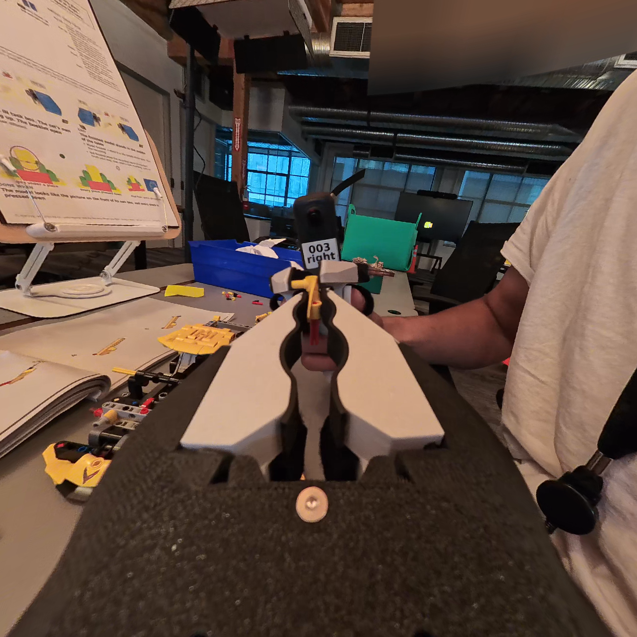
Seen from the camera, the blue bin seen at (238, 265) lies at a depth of 650 mm.
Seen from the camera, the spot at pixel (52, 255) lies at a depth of 2762 mm.
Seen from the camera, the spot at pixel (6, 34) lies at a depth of 365 mm.
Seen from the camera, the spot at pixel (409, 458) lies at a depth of 62 mm.
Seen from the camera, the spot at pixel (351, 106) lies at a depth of 4926 mm.
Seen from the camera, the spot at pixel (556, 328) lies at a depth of 254 mm.
